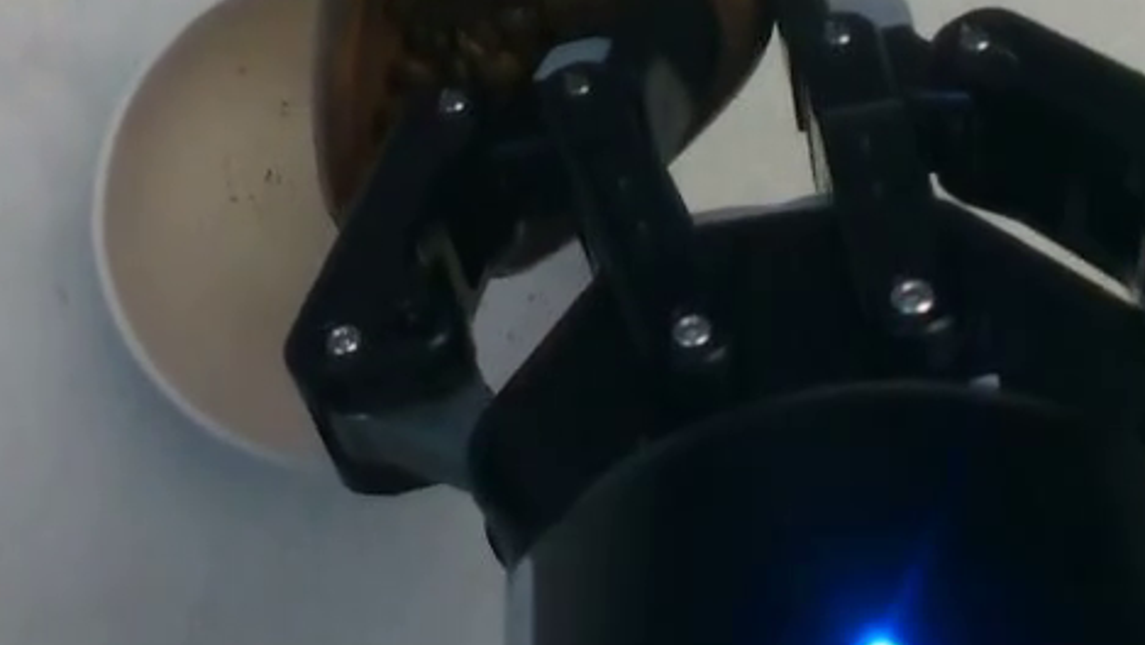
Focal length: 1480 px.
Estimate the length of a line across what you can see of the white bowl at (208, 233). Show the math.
True span ≈ 9.7 cm
Opposite edges: (212, 8), (212, 433)
Apparent span = 433 - 8 = 425 px
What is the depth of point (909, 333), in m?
0.13
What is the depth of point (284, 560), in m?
0.40
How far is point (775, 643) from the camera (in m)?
0.11
